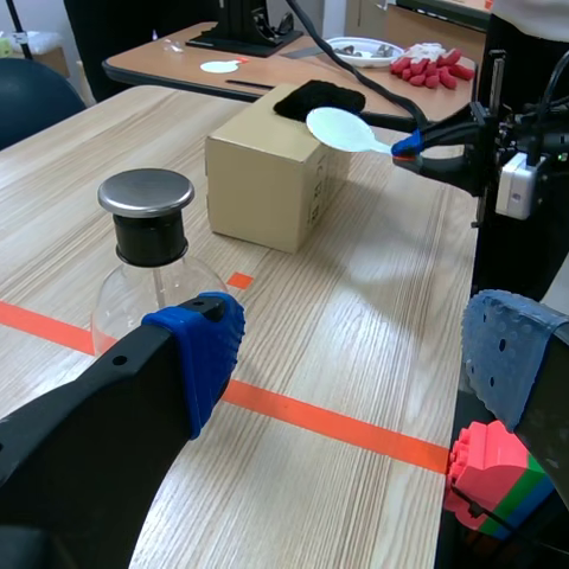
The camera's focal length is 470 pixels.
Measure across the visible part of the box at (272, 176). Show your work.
Actual span ~ 14.0 cm
Opposite edges: (211, 226), (318, 141)
Span in pixels = sqrt((318 - 211)**2 + (226 - 141)**2) = 137 px
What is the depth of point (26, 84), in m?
0.66
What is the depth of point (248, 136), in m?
0.43
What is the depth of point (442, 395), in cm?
35.2
